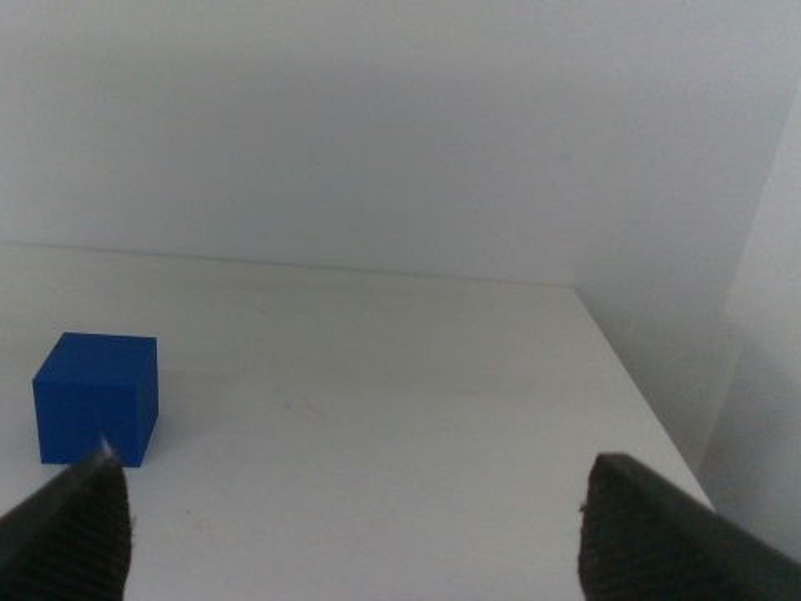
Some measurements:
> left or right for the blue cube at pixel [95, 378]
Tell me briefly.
My answer: left.
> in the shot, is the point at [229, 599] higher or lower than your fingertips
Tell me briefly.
In the shot, the point at [229, 599] appears lower than the fingertips.
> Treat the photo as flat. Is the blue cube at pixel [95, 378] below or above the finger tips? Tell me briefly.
In the photo, the blue cube at pixel [95, 378] is above the finger tips.
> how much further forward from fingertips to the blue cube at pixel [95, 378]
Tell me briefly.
Around 236 millimetres forward.
